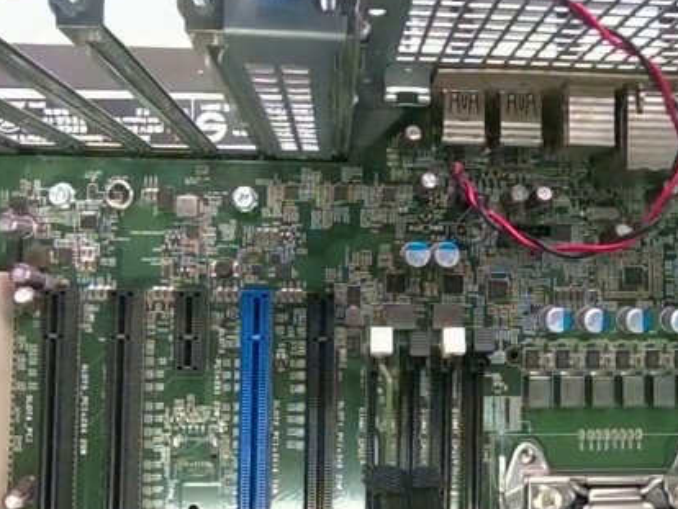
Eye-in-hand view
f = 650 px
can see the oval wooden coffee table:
no
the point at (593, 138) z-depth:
186 mm
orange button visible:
no
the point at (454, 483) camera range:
208 mm
